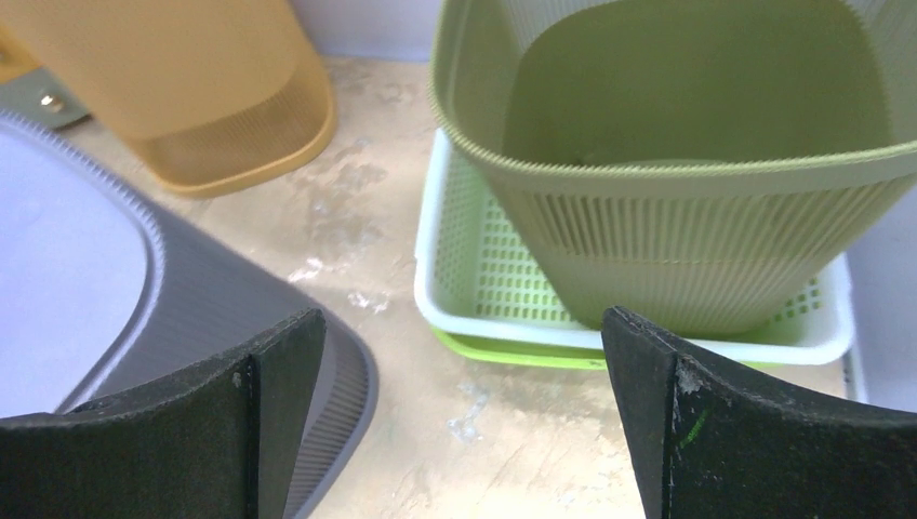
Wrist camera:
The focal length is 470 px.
closest to end effector among the basket near <597, 91> and the grey bin near <154, 296>	The grey bin.
